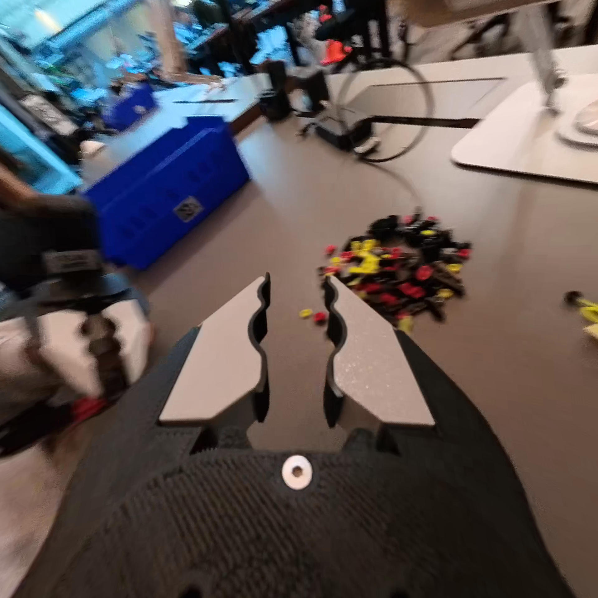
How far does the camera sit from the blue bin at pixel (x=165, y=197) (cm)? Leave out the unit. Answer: 39.4
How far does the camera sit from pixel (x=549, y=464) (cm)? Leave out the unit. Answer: 13.1
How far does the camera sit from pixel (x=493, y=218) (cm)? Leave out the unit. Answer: 22.6
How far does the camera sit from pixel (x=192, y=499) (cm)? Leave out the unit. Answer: 4.6
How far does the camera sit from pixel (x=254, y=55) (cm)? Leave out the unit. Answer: 363.3
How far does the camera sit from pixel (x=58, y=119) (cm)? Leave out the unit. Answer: 199.2
